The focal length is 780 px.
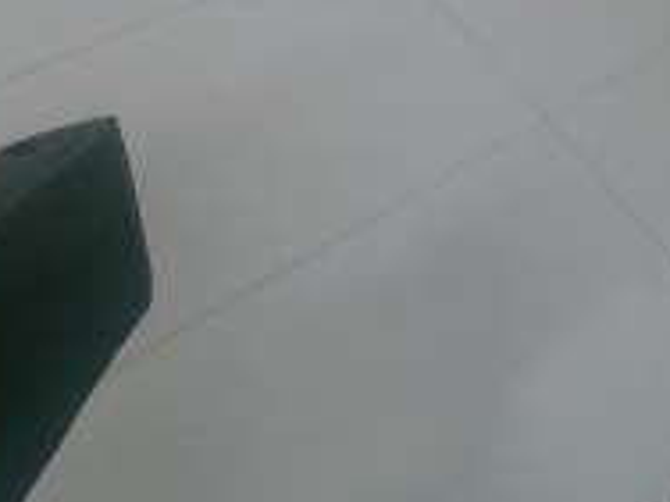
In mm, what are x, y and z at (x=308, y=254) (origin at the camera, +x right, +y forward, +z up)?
(-6, 212, -1)

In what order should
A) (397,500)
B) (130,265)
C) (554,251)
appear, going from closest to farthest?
(130,265) < (397,500) < (554,251)

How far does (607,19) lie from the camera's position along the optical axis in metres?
0.250

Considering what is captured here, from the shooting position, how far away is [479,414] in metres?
0.192

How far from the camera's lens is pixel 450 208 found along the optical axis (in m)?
0.218

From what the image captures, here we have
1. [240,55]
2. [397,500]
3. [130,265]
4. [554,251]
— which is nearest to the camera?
[130,265]

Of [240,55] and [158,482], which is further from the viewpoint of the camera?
[240,55]

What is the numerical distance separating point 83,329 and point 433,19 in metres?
0.195

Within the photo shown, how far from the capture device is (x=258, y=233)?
21.5 cm

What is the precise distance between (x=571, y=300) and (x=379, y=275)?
5.3 centimetres

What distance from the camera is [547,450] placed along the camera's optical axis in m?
0.188

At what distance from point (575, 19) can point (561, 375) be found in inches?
4.94

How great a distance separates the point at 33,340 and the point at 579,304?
160mm

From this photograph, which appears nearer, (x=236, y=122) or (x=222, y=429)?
(x=222, y=429)

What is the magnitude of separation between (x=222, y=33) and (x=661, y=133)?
0.459 feet

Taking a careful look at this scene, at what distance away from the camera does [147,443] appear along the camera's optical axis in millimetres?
191

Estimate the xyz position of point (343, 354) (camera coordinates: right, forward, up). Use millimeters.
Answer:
(3, 199, -26)

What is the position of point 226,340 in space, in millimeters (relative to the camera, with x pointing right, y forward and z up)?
(-26, 201, -22)

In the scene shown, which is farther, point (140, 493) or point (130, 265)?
point (140, 493)

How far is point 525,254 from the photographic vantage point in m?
0.211

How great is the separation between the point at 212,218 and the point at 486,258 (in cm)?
7.5

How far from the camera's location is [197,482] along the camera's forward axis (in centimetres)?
18.7

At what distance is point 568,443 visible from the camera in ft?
0.618
